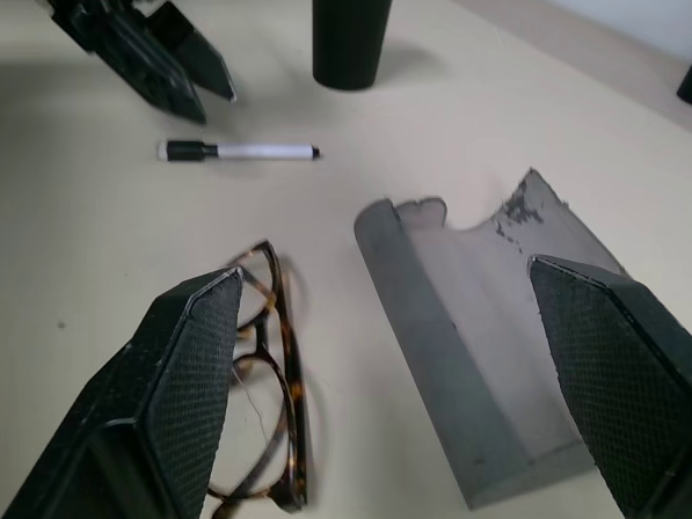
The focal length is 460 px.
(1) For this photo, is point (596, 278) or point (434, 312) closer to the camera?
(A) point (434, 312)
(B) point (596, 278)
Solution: B
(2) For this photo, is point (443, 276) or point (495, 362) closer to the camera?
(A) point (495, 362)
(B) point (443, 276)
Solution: A
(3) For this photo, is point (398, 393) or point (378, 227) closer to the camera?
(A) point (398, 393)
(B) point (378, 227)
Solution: A
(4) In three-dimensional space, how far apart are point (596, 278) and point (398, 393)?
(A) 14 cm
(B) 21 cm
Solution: A
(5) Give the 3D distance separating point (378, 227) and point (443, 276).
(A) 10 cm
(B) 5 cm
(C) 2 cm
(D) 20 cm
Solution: B
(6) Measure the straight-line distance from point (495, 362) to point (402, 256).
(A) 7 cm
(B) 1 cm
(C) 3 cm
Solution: A
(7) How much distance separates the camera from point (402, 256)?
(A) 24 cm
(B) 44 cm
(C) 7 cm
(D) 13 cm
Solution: A
